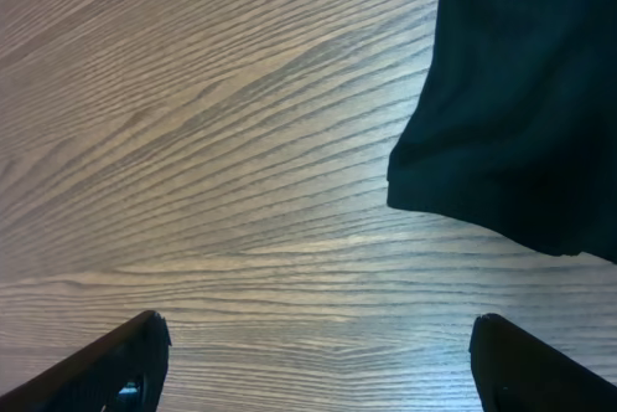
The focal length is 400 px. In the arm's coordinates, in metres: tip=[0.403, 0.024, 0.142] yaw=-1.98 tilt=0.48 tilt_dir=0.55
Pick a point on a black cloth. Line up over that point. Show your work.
Black cloth: at (554, 150)
Going straight down, the gripper lands at: (420, 211)
Offset right in the image ≈ 0.062 m
Offset up in the image ≈ 0.037 m
Image right, in the arm's axes = (cos(yaw), sin(yaw)) = (cos(-1.98), sin(-1.98)) = (-0.398, -0.917)
Image up, in the arm's axes = (-sin(yaw), cos(yaw)) = (0.917, -0.398)
Move = offset right * image right + offset up * image up = 0.062 * (-0.398, -0.917) + 0.037 * (0.917, -0.398) = (0.009, -0.072) m
Goal = tip + move = (0.403, 0.024) + (0.009, -0.072) = (0.412, -0.048) m
Distance to move = sqrt(0.009^2 + (-0.072)^2) = 0.073 m
Lined up before the move (within 0.02 m)? 0.073 >= 0.02, so no
